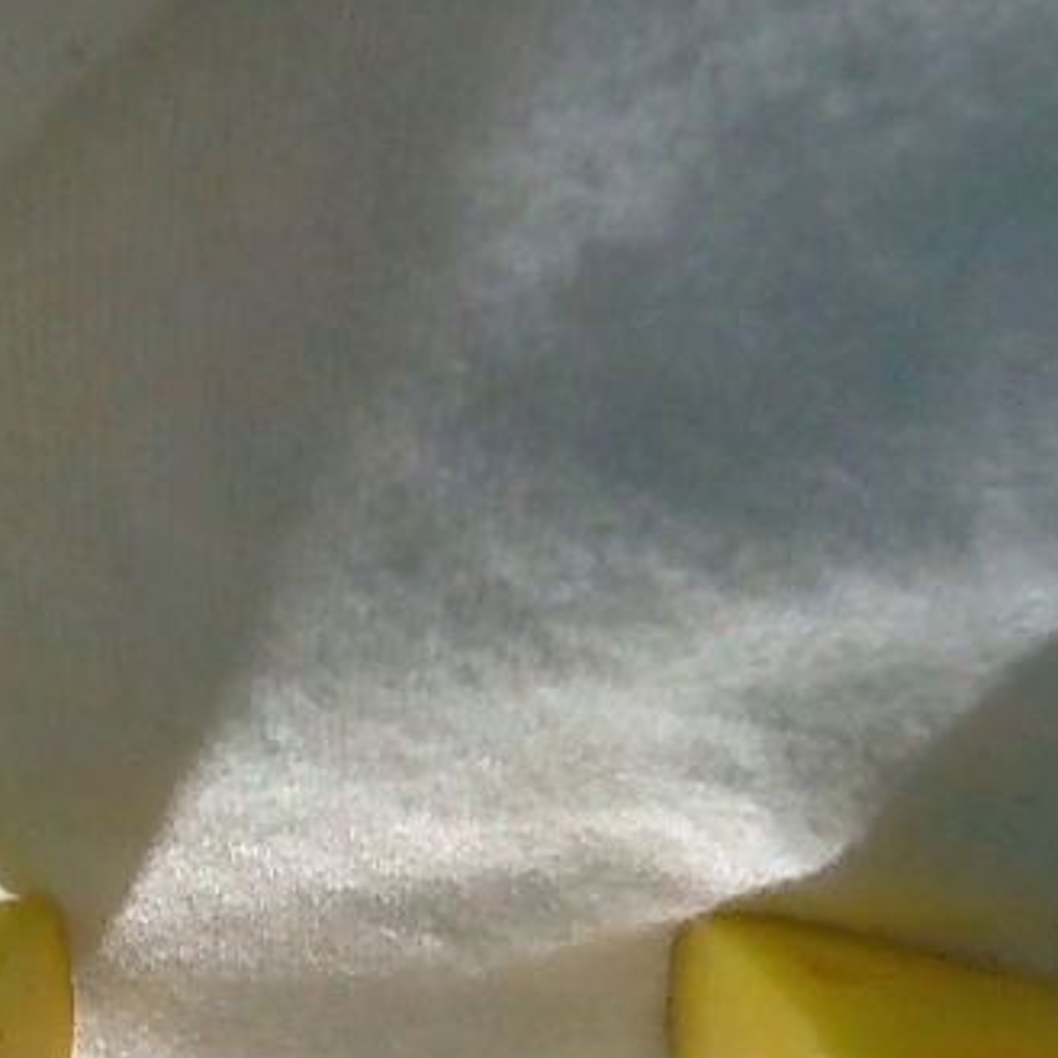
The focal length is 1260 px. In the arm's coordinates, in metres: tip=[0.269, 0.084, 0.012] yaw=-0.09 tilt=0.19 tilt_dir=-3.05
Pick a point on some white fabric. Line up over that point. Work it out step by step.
White fabric: pixel (715, 210)
Where the gripper would land: (378, 958)
Gap right in the image ≈ 0.018 m
Gap up in the image ≈ 0.057 m
Image right, in the arm's axes = (cos(yaw), sin(yaw)) = (cos(-0.09), sin(-0.09)) = (0.996, -0.090)
Image up, in the arm's axes = (-sin(yaw), cos(yaw)) = (0.090, 0.996)
Move = gap right × image right + gap up × image up = 0.018 × (0.996, -0.090) + 0.057 × (0.090, 0.996) = (0.023, 0.055) m
Goal = tip + move = (0.269, 0.084) + (0.023, 0.055) = (0.292, 0.139) m
Distance to move = √(0.023² + 0.055²) = 0.060 m
Lined up before the move (within 0.02 m)? 0.060 ≥ 0.02, so no
